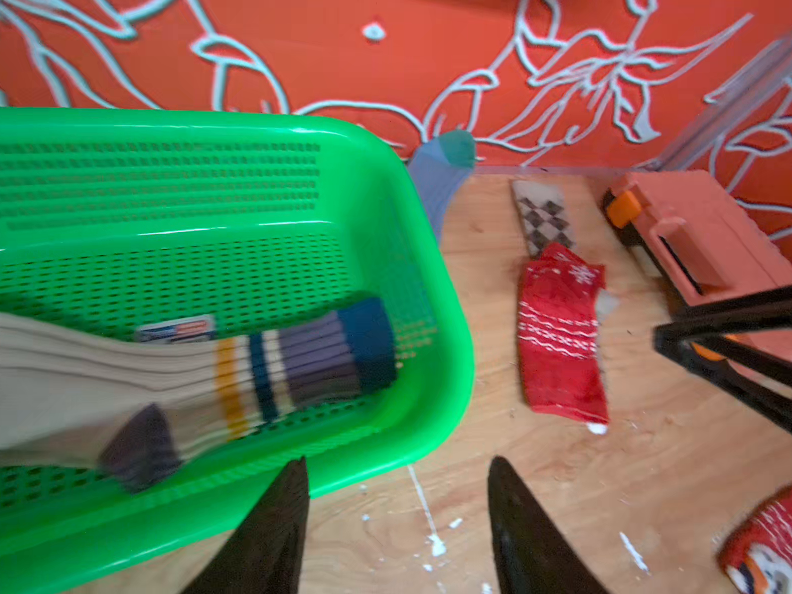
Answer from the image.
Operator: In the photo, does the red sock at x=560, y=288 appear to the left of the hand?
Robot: No
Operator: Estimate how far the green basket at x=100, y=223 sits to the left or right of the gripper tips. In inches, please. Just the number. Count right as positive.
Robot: -9.5
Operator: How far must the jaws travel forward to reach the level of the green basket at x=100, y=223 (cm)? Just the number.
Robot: 20.9
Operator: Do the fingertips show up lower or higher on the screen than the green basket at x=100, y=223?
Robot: Lower
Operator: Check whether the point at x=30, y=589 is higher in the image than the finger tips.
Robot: No
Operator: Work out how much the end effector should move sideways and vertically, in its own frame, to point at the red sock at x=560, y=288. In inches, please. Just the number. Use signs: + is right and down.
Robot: 7.1, 3.1
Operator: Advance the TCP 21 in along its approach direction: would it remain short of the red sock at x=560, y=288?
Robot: No
